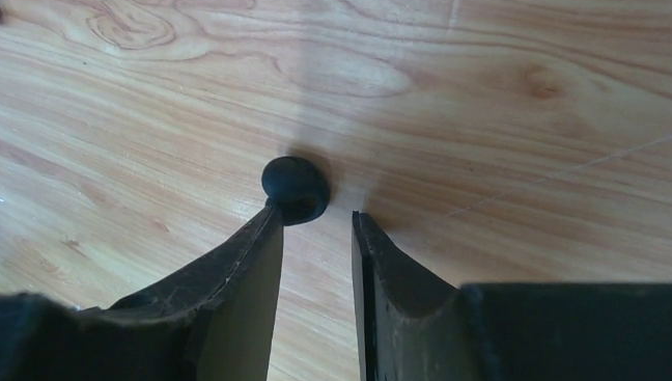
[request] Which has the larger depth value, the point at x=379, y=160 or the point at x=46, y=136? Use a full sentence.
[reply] Ranking the point at x=379, y=160 and the point at x=46, y=136 by depth, the farther comes out as the point at x=46, y=136.
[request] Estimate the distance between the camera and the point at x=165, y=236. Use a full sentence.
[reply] The distance between the camera and the point at x=165, y=236 comes out to 22.3 cm.
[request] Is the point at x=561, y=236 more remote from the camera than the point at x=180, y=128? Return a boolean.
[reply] false
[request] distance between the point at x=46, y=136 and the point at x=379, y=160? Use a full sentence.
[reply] From the point at x=46, y=136 to the point at x=379, y=160 it is 19.1 cm.
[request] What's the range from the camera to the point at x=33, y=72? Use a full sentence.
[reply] Along the camera's viewing axis, the point at x=33, y=72 is 20.2 cm out.
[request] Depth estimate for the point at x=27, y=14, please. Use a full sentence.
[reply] The point at x=27, y=14 is at a depth of 18.1 cm.
